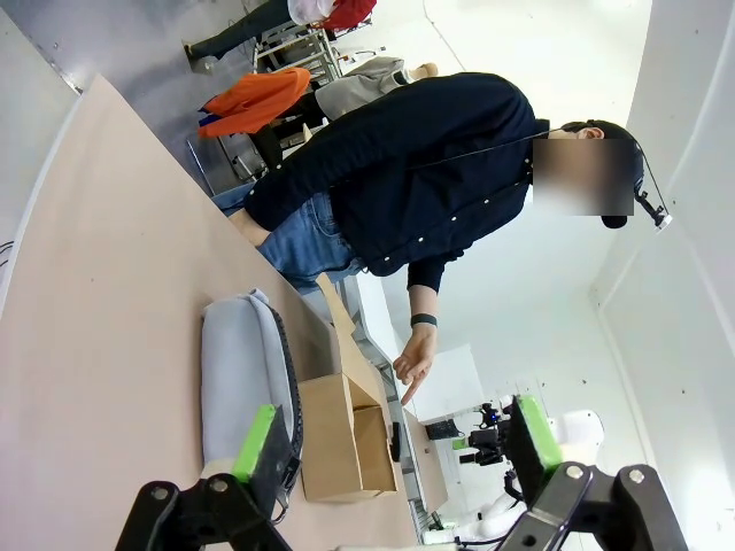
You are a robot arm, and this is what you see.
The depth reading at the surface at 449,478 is three hundred twenty centimetres.
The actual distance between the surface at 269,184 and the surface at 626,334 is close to three hundred twenty-one centimetres.
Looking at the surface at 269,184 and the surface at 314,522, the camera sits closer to the surface at 314,522.
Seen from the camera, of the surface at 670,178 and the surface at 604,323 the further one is the surface at 604,323.
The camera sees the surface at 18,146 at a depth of ninety-one centimetres.
